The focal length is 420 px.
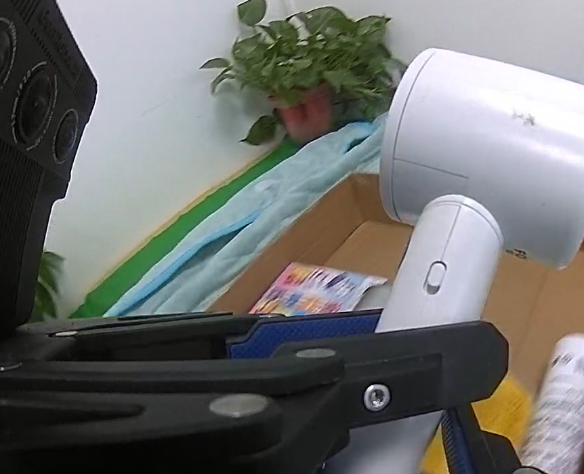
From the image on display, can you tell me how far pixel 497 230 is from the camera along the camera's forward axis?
9.1cm

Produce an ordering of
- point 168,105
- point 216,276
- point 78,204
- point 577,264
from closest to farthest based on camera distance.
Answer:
point 577,264
point 216,276
point 78,204
point 168,105

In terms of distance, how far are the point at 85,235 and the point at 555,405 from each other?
0.860 meters

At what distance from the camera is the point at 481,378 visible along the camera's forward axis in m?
0.078

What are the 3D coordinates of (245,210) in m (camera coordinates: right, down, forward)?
(-0.079, -0.046, 0.701)

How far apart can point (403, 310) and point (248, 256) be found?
21.20 inches

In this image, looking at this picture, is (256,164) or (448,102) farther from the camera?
(256,164)

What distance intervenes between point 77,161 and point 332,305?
2.147ft

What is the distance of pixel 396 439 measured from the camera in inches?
3.24

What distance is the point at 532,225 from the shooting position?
0.085 metres

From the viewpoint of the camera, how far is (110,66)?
777 millimetres

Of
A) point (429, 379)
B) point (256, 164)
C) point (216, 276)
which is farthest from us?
point (256, 164)

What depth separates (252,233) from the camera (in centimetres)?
64.0

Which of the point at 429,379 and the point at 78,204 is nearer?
the point at 429,379

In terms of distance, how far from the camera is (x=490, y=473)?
64 mm

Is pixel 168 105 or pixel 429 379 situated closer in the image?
pixel 429 379

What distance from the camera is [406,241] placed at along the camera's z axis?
511 mm

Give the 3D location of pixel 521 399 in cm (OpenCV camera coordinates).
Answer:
(13.8, 10.0, 21.2)

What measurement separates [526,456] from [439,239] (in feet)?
0.658

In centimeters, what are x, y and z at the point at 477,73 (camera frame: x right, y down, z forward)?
(4.2, -4.1, 8.8)

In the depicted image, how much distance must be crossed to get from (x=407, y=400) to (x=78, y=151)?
86.9 centimetres

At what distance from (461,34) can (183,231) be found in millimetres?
755

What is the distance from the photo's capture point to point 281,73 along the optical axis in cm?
86.4
